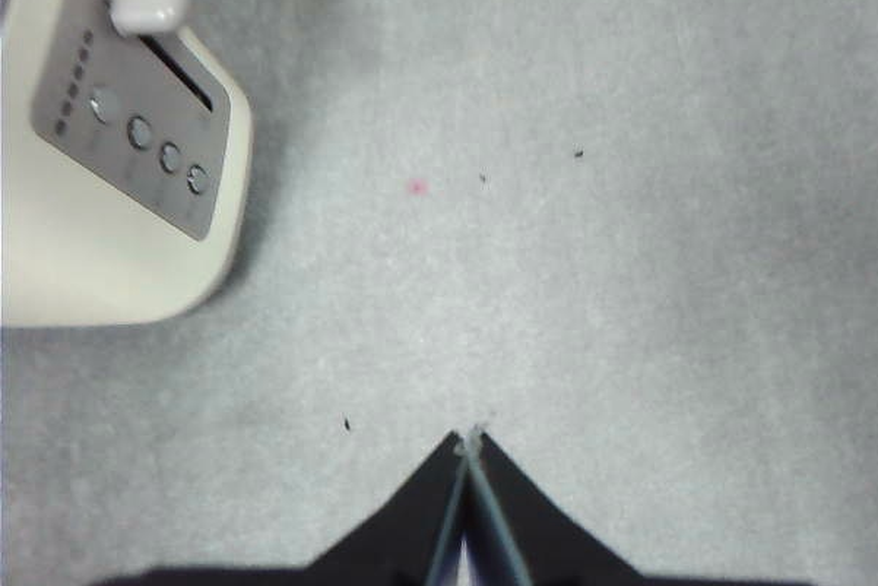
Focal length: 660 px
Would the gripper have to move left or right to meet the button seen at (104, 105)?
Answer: Left.
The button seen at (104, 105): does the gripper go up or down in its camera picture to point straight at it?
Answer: Up.
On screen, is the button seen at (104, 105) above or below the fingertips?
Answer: Above.
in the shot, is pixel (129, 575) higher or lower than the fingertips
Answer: Lower.
